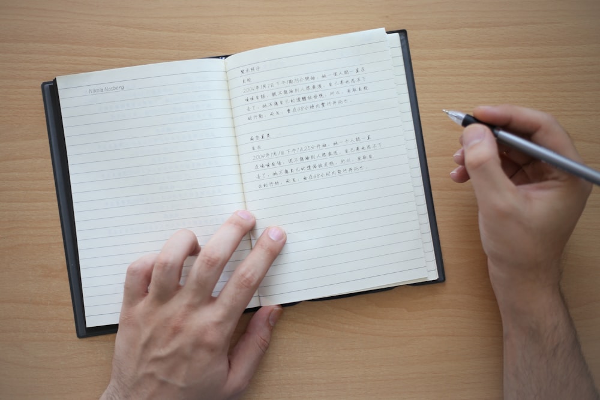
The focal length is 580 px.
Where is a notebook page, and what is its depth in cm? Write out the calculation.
Position in the image: (326, 164)
Edges: (302, 44), (353, 291)
Size in pixels = sqrt((353 - 302)^2 + (291 - 44)^2) = 252 px
Actual size ≈ 17.4 cm
Depth = focal length * actual size / size in pixels = 580 * 17.4 / 252 = 40.0 cm
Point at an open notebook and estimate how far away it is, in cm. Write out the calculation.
Position in the image: (246, 158)
Edges: (57, 176), (423, 161)
Size in pixels = sqrt((423 - 57)^2 + (176 - 161)^2) = 366 px
Actual size ≈ 25.4 cm
Depth = focal length * actual size / size in pixels = 580 * 25.4 / 366 = 40.3 cm
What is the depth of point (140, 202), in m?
0.403
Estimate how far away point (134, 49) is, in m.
0.416
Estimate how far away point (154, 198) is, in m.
0.403
